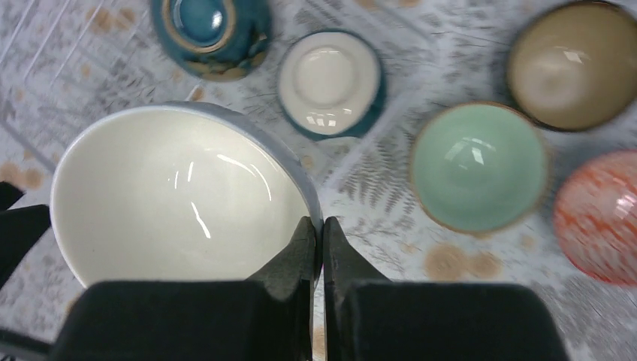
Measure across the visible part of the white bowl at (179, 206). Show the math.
Real span ≈ 11.2 cm
Edge pixels: (51, 199), (312, 186)
Span in the image = √((312 - 51)² + (199 - 186)²) = 261 px
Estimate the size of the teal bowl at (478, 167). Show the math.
Real span ≈ 11.8 cm
Edge pixels: (414, 191), (543, 143)
Span in the image = √((543 - 414)² + (191 - 143)²) = 138 px
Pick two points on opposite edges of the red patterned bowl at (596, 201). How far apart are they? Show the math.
Real span ≈ 10.6 cm
Edge pixels: (595, 159), (595, 277)
Span in the image = 277 - 159 = 118 px
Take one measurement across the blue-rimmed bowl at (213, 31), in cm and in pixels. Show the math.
Real span ≈ 10.1 cm
Edge pixels: (159, 40), (270, 40)
Span in the image = 270 - 159 = 111 px
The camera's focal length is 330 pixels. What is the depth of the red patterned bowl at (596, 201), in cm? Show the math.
Distance from the camera = focal length × real span / span in the image = 330 × 10.6 / 118 = 29.6 cm
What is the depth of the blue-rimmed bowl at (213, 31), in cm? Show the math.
Distance from the camera = focal length × real span / span in the image = 330 × 10.1 / 111 = 30.0 cm
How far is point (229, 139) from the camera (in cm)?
17.0
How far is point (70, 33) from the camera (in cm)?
43.7
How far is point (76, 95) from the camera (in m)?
0.441
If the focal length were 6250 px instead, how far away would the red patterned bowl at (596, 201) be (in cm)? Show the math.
Distance from the camera = focal length × real span / span in the image = 6250 × 10.6 / 118 = 561.4 cm
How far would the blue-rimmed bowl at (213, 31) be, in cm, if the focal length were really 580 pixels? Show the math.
Distance from the camera = focal length × real span / span in the image = 580 × 10.1 / 111 = 52.8 cm
